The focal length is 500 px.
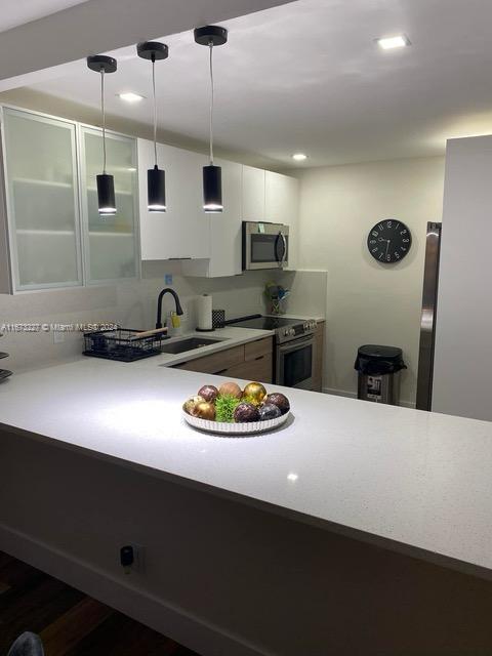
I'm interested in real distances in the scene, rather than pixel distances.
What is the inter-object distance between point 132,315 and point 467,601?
2708mm

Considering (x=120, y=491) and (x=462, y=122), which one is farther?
(x=462, y=122)

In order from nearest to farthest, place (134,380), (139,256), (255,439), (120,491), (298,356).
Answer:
(255,439) → (120,491) → (134,380) → (139,256) → (298,356)

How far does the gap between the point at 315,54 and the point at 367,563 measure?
1936 mm

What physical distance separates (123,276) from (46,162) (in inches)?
30.4

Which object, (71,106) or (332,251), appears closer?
(71,106)

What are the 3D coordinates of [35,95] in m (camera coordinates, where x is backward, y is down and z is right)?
(-2.68, -1.25, -1.13)

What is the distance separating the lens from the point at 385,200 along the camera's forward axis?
4.63 metres

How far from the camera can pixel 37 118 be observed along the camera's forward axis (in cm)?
237

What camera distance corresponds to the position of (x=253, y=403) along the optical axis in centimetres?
193

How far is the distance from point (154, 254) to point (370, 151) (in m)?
2.10

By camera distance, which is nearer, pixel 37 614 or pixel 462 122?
pixel 37 614

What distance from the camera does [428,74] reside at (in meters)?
2.28

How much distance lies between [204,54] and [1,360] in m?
1.89

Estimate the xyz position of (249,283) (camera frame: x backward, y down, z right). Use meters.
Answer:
(-4.95, -0.44, 0.04)

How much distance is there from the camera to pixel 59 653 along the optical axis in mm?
1954

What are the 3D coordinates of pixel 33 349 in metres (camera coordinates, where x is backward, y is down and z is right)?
(-2.88, 0.12, -1.23)

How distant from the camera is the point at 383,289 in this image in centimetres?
476

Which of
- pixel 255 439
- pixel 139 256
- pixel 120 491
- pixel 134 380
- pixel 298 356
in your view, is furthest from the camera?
pixel 298 356

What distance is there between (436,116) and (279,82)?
117 cm

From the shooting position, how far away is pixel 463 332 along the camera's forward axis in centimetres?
299

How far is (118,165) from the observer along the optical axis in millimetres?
2842

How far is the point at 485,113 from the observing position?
9.64ft
